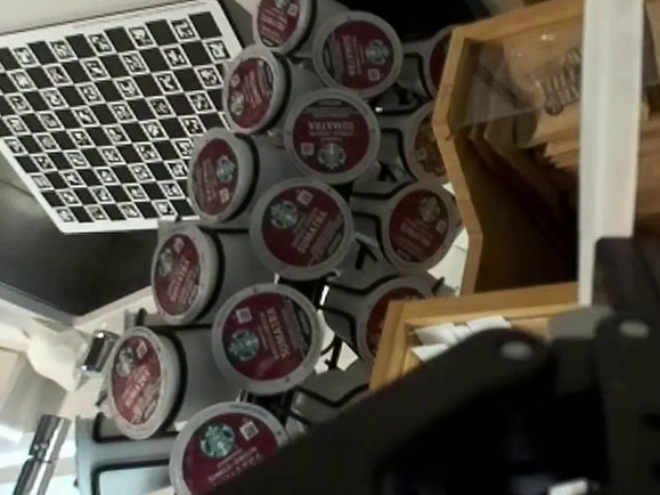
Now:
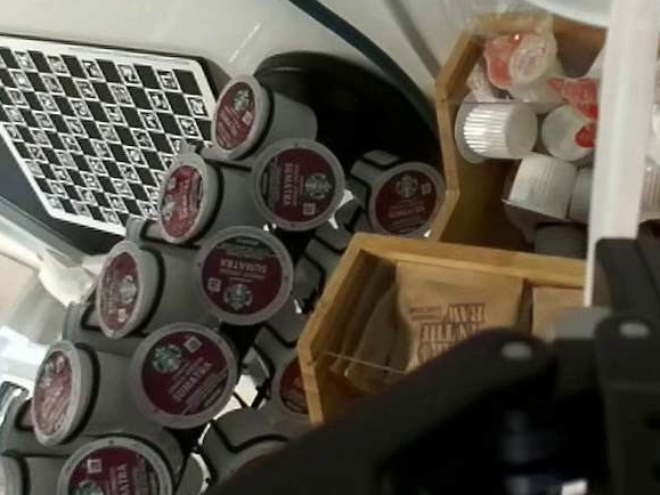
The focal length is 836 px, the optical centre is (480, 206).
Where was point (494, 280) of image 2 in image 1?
hidden
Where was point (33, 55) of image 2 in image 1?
[35, 47]
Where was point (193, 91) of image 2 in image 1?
[212, 34]
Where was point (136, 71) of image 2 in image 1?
[149, 30]
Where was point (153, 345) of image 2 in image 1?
[267, 202]
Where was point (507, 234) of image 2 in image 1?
hidden
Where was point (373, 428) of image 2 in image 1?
on the gripper
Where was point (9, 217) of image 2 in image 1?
out of view
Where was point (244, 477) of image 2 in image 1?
on the gripper
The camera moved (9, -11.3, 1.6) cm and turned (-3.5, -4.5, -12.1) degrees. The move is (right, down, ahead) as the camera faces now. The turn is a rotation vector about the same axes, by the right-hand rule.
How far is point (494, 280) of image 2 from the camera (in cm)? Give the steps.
In image 1: hidden, so can't triangulate
Depth by eye ~ 31.9 cm
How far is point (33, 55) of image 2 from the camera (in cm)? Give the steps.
In image 1: (35, 47)
Lens distortion: small
With the camera's turn undone = (35, 47) rotated by (3.5, 4.5, 12.1) degrees = (156, -81)
Parallax in y = -81 - 55 = -136 px
Pixels from centre = -81 - 206 = -287 px
Depth = (focal length * move down - pixels from centre * move ahead) / parallax = (836 * (-11.3) - (-287) * 1.6) / (-136) = (-9446.8 - (-459.2)) / (-136) = -8987.6 / (-136) = 66.1 cm
